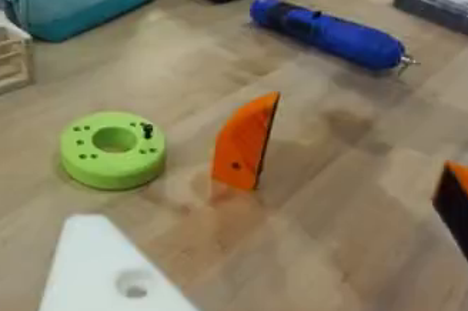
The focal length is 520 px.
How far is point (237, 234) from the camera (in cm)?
39.6
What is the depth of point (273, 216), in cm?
41.7
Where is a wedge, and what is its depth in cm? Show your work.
Position in the image: (246, 141)
Edge pixels: (219, 131), (267, 143)
Size in the image = sqrt((267 - 219)**2 + (143 - 131)**2) = 49 px
Physical size ~ 3.9 cm
Distance from the camera = focal length * physical size / size in the image = 520 * 3.9 / 49 = 41.4 cm
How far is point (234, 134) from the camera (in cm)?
41.0
